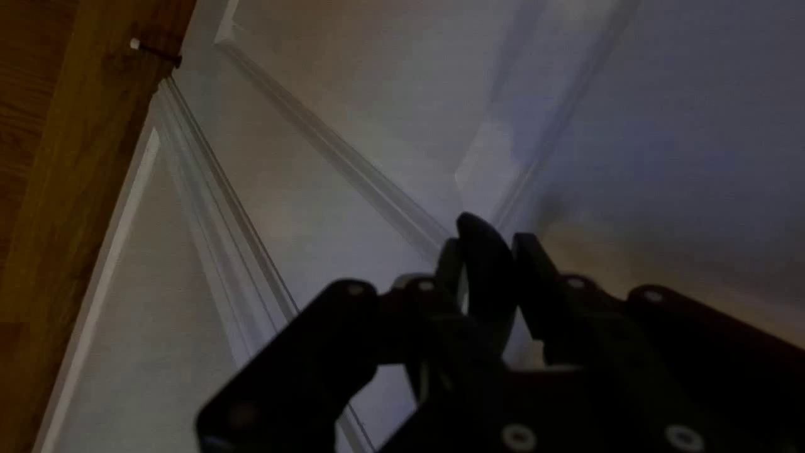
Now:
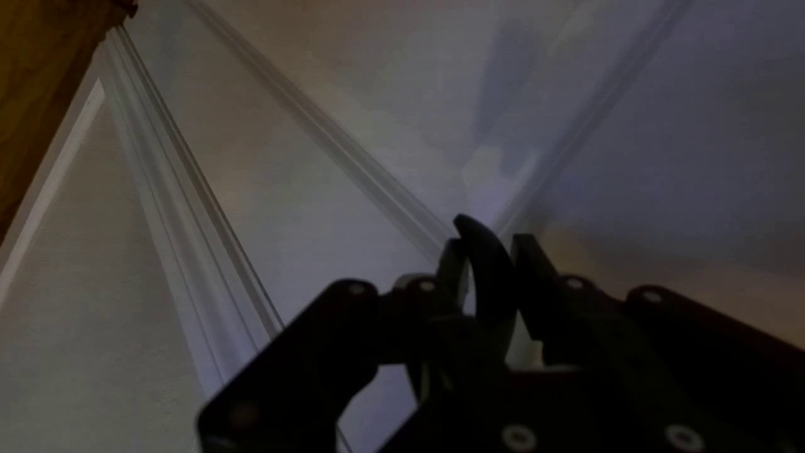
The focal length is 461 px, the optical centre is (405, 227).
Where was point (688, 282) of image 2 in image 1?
[665, 262]
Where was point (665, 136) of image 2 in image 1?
[634, 119]
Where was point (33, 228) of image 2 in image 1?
[112, 266]
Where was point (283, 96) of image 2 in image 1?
[302, 122]
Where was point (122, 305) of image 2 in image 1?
[184, 329]
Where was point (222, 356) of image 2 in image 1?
hidden
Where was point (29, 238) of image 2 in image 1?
[110, 275]
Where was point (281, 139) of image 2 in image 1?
[302, 163]
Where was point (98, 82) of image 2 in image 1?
[154, 129]
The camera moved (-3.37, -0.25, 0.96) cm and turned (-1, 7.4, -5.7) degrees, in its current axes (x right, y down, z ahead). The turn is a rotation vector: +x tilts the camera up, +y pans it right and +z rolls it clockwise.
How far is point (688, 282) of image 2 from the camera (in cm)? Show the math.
In image 1: (665, 262)
Lens distortion: small
Without the rotation = (665, 262) rotated by (1, -7.4, 5.7) degrees = (587, 273)
Shift in x = 587 - 688 = -101 px
Pixels from centre = 587 - 405 = 182 px
Depth = (focal length * move right - pixels from centre * move ahead) / shift = (461 * (-3.37) - 182 * 0.96) / (-101) = (-1553.57 - 174.72) / (-101) = -1728.29 / (-101) = 17.1 cm
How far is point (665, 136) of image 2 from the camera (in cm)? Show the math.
In image 1: (634, 119)
Lens distortion: small
Without the rotation = (634, 119) rotated by (1, -7.4, 5.7) degrees = (574, 136)
Shift in x = 574 - 665 = -91 px
Pixels from centre = 574 - 405 = 169 px
Depth = (focal length * move right - pixels from centre * move ahead) / shift = (461 * (-3.37) - 169 * 0.96) / (-91) = (-1553.57 - 162.24) / (-91) = -1715.81 / (-91) = 18.9 cm
